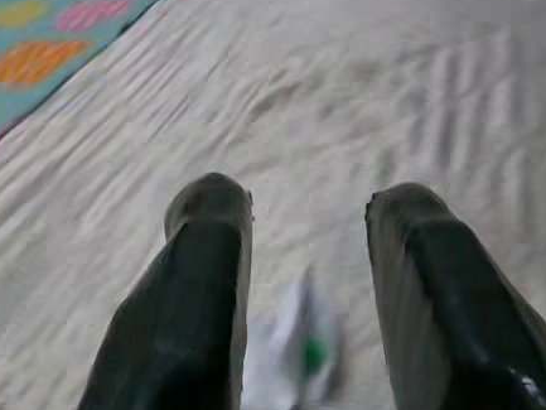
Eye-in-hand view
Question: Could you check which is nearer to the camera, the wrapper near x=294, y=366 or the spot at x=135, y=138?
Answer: That would be the wrapper near x=294, y=366.

